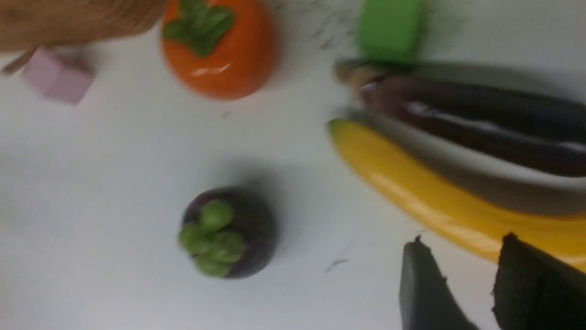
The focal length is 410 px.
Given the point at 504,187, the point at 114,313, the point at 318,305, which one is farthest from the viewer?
the point at 114,313

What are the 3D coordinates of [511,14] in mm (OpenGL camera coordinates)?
(136, 103, -271)

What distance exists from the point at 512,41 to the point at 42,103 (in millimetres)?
408

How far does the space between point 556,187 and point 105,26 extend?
1.173 ft

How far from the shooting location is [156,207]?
349 millimetres

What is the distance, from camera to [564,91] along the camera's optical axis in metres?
0.26

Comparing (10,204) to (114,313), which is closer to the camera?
(114,313)

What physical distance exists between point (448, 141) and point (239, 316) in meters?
0.20

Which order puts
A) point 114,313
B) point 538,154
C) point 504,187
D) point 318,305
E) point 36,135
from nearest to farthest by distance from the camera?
point 538,154 → point 504,187 → point 318,305 → point 114,313 → point 36,135

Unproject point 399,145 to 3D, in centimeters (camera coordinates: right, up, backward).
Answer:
(6.7, 1.8, -28.5)

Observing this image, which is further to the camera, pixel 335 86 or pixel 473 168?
pixel 335 86

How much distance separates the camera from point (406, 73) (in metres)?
0.28

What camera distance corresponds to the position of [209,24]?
0.870ft

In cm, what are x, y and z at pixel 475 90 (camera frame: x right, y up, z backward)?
(10.1, 4.8, -24.2)

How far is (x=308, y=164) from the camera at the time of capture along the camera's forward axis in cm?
30.7

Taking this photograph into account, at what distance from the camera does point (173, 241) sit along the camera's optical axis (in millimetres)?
340

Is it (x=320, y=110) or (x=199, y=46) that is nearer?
(x=199, y=46)

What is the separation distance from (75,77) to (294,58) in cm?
20.0

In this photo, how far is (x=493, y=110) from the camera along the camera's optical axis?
0.23m

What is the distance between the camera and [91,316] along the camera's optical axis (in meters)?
0.36

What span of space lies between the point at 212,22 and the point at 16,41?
238 millimetres

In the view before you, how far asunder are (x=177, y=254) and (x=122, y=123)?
12.8 cm

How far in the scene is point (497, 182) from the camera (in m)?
0.26
